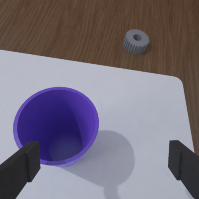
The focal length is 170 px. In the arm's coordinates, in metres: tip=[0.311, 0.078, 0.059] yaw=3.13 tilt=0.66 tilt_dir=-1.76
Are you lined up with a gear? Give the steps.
Gear: at (134, 44)
Going straight down, the gripper lands at: (91, 172)
Error right in the image: about 0.070 m
Error up in the image: about 0.217 m
Image right, in the arm's axes = (cos(yaw), sin(yaw)) = (cos(3.13), sin(3.13)) = (-1.000, 0.012)
Image up, in the arm's axes = (-sin(yaw), cos(yaw)) = (-0.012, -1.000)
Move = error right * image right + error up * image up = 0.070 * (-1.000, 0.012) + 0.217 * (-0.012, -1.000) = (-0.073, -0.216) m
New position = tip + move = (0.311, 0.078) + (-0.073, -0.216) = (0.238, -0.138) m
Length of the move = sqrt((-0.073)^2 + (-0.216)^2) = 0.228 m
Lined up (within 0.02 m)? 0.228 >= 0.02, so no
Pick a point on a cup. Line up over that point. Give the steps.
Cup: at (57, 125)
Going straight down, the gripper lands at: (91, 172)
Error right in the image: about -0.046 m
Error up in the image: about 0.050 m
Image right, in the arm's axes = (cos(yaw), sin(yaw)) = (cos(3.13), sin(3.13)) = (-1.000, 0.012)
Image up, in the arm's axes = (-sin(yaw), cos(yaw)) = (-0.012, -1.000)
Move = error right * image right + error up * image up = -0.046 * (-1.000, 0.012) + 0.050 * (-0.012, -1.000) = (0.045, -0.051) m
New position = tip + move = (0.311, 0.078) + (0.045, -0.051) = (0.356, 0.027) m
Length of the move = sqrt(0.045^2 + (-0.051)^2) = 0.068 m
Lined up before the move (within 0.02 m)? 0.068 >= 0.02, so no
